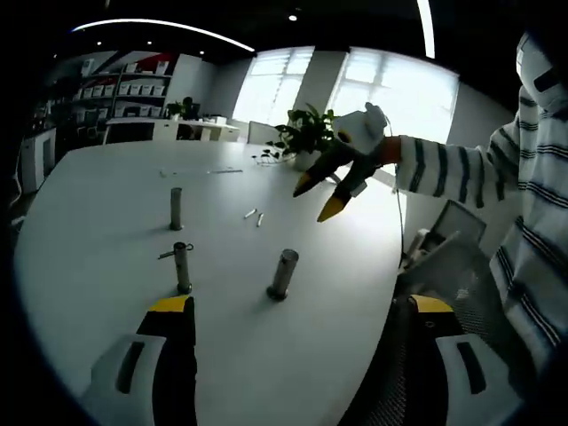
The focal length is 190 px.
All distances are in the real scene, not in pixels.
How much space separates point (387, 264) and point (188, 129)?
3973 millimetres

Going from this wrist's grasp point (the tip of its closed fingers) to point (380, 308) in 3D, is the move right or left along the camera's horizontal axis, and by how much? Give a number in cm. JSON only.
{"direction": "right", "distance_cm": 12.2}

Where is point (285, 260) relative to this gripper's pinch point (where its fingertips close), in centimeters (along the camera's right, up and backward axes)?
(-1.6, 1.4, -7.5)

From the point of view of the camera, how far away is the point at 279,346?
15.7 centimetres

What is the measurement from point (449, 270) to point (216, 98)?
18.742ft

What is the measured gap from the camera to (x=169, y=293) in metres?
0.161

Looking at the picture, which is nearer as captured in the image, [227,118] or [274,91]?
[274,91]

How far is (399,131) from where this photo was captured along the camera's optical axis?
6.614 feet

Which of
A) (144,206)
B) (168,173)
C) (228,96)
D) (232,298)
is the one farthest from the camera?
(228,96)

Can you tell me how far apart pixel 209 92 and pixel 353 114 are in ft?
19.553

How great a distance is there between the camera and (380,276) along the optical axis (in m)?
0.320

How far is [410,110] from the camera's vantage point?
184.9 centimetres

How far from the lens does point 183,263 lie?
15.4 cm

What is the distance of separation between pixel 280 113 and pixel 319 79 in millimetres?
1009

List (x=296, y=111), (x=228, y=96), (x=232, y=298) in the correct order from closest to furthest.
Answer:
1. (x=232, y=298)
2. (x=296, y=111)
3. (x=228, y=96)

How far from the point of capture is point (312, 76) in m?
2.466

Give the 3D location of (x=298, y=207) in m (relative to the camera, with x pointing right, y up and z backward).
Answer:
(0.004, 0.028, -0.497)

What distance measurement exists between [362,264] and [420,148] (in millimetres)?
240

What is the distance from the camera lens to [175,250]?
14.4 cm

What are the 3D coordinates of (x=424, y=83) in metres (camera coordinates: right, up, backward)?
(1.708, 1.796, -1.604)

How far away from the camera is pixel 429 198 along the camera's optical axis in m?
1.934

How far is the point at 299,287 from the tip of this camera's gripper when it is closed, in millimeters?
133

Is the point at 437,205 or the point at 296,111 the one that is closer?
the point at 296,111

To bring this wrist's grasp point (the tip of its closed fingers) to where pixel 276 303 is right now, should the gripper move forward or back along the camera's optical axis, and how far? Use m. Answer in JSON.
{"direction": "forward", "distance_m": 0.093}

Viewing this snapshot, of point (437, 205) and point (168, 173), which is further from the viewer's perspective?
point (437, 205)

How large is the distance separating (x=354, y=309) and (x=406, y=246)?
7.893ft

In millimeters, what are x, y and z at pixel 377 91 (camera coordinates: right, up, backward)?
(1120, 1756, -2029)
